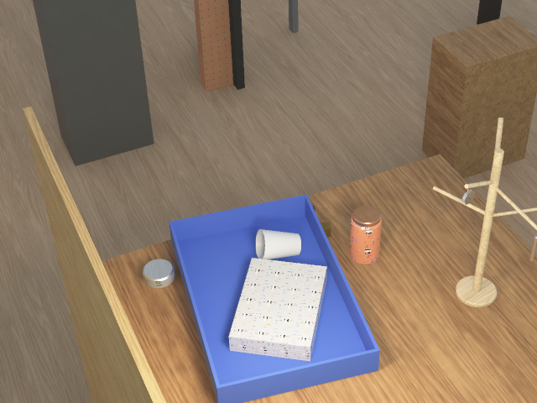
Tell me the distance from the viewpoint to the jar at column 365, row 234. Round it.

~2.6 m

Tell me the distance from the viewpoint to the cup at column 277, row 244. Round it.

~2.6 m

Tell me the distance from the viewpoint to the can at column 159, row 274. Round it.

~2.6 m

